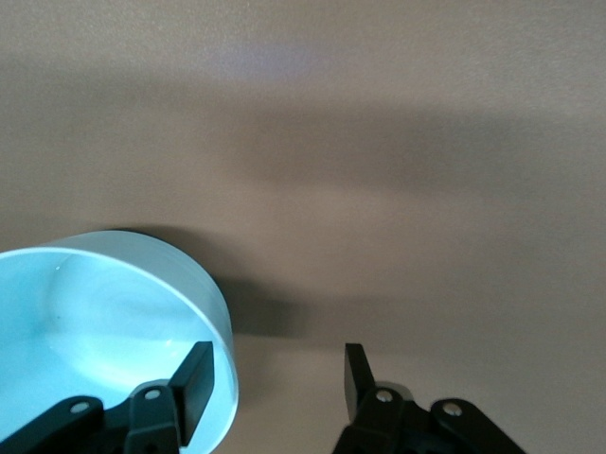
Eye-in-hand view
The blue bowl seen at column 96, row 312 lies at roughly 0.180 m from the camera.
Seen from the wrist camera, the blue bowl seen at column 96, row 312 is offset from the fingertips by 0.093 m to the left.
